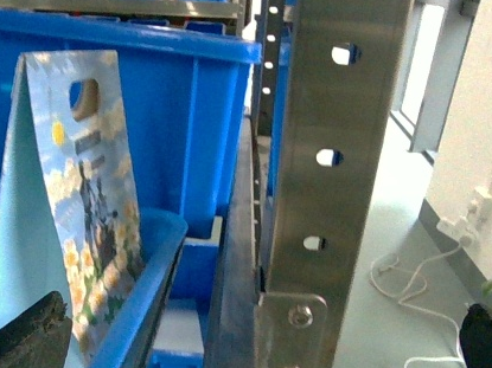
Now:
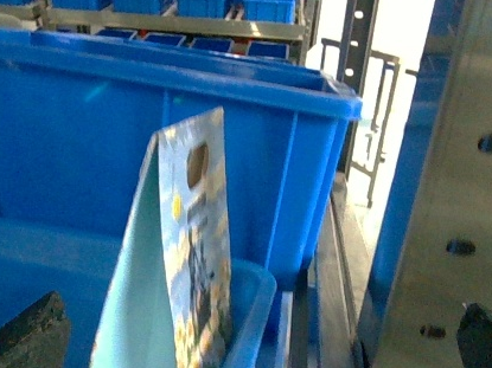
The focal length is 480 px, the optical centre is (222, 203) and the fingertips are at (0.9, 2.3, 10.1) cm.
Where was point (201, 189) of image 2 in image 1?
[92, 125]
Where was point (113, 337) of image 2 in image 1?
[5, 268]
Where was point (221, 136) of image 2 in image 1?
[116, 78]
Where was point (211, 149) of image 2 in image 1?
[103, 88]
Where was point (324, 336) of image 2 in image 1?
[229, 267]
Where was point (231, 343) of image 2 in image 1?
[137, 277]
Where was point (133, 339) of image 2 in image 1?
[29, 270]
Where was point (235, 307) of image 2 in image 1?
[146, 252]
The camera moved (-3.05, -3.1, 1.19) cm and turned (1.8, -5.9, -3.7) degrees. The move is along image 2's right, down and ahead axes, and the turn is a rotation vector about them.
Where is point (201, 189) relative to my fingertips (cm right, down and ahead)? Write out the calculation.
Match in image 1: (92, 125)
Lens distortion: small
Corrected for the turn = (92, 125) rotated by (-1.8, 5.9, 3.7) degrees = (149, 135)
Parallax in y = 135 - 189 = -54 px
Pixels from centre = 135 - 203 = -68 px
Depth = (focal length * move down - pixels from centre * move ahead) / parallax = (480 * (-3.1) - (-68) * 1.19) / (-54) = (-1488 - (-80.92)) / (-54) = -1407.08 / (-54) = 26.1 cm
Right of the camera = (x - centre x) * depth / focal length = (201 - 222) * 26.1 / 480 = -1.1 cm
Down from the camera = (y - centre y) * depth / focal length = (189 - 203) * 26.1 / 480 = -0.8 cm
From the fingertips = (right, down, depth) - fingertips = (-1.1, -0.8, 26.1) - (0.9, 2.3, 10.1) = (-2.0, -3.1, 16.0) cm
Is that point where the fingertips would close? no
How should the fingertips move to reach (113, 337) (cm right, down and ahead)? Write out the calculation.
Match in image 1: (5, 268)
Lens distortion: small
Corrected for the turn = (5, 268) rotated by (-1.8, 5.9, 3.7) degrees = (57, 268)
Parallax in y = 268 - 337 = -69 px
Pixels from centre = 268 - 203 = 65 px
Depth = (focal length * move down - pixels from centre * move ahead) / parallax = (480 * (-3.1) - 65 * 1.19) / (-69) = (-1488 - 77.35) / (-69) = -1565.35 / (-69) = 22.7 cm
Right of the camera = (x - centre x) * depth / focal length = (113 - 222) * 22.7 / 480 = -5.2 cm
Down from the camera = (y - centre y) * depth / focal length = (337 - 203) * 22.7 / 480 = 6.3 cm
From the fingertips = (right, down, depth) - fingertips = (-5.2, 6.3, 22.7) - (0.9, 2.3, 10.1) = (-6.1, 4.0, 12.6) cm
Is that point where the fingertips would close? no
